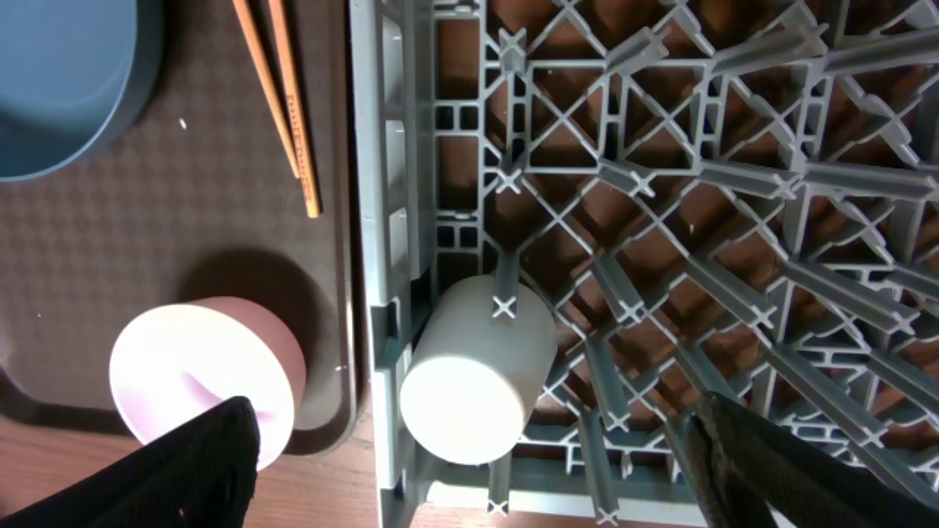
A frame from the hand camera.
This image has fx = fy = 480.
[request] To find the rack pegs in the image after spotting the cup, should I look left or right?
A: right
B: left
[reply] A
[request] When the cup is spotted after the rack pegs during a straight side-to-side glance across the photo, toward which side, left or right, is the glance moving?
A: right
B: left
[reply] B
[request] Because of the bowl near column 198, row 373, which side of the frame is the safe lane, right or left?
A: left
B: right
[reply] B
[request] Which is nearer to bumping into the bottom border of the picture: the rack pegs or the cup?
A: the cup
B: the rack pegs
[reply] A
